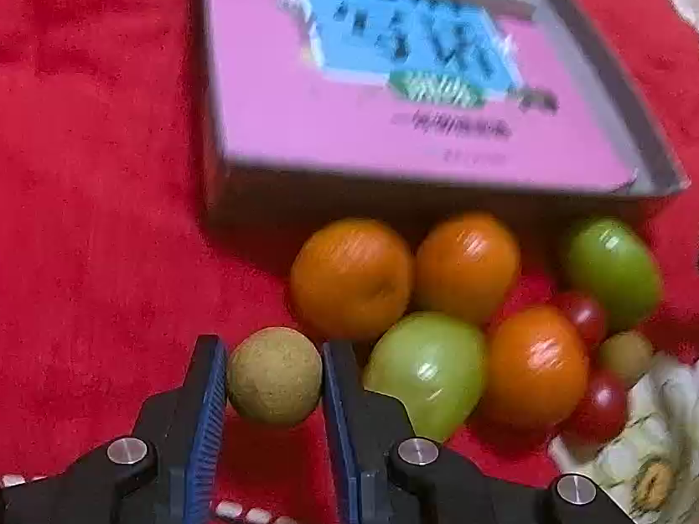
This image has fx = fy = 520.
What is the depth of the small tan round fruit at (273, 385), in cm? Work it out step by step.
Physical size ≈ 2.3 cm
Endpoints: (271, 424), (277, 327)
Size in pixels = √((277 - 271)² + (424 - 327)²) = 97 px
Depth = focal length · physical size / size in pixels = 520 · 2.3 / 97 = 12.3 cm
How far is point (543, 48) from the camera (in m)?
0.277
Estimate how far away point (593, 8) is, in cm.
32.1
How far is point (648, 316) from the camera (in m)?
0.179
